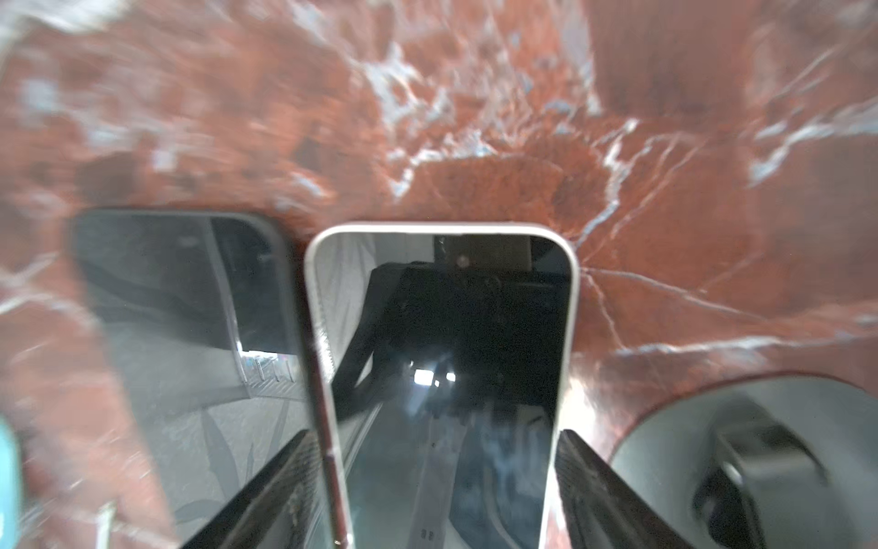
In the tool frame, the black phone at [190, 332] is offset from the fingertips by 7.7 cm left, 2.9 cm up and 1.6 cm forward.
